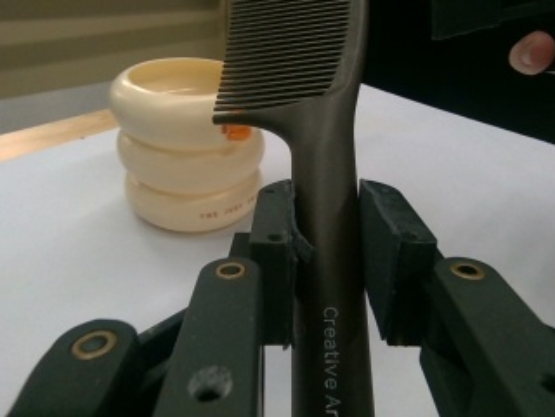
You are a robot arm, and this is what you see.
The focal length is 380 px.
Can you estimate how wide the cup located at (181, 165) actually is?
Roughly 9.6cm.
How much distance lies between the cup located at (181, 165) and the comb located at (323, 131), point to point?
Roughly 15.6cm.
